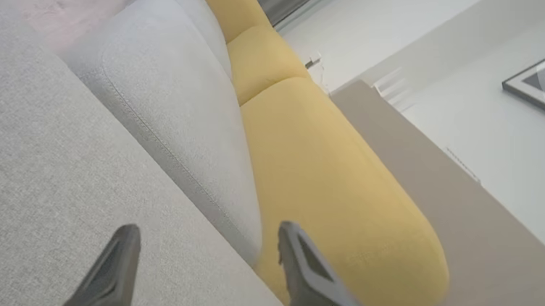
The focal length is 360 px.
viewer distance to the spot at 109,226:
271 mm
the spot at 397,222 range from camera:
791 mm
line length the spot at 414,197 to the spot at 169,173:
877 mm
nearer the camera, the spot at 414,197 or the spot at 169,173:
the spot at 169,173
which nearer the spot at 420,206 or the spot at 134,39:
the spot at 134,39
the spot at 482,44 range from camera:
2044 mm
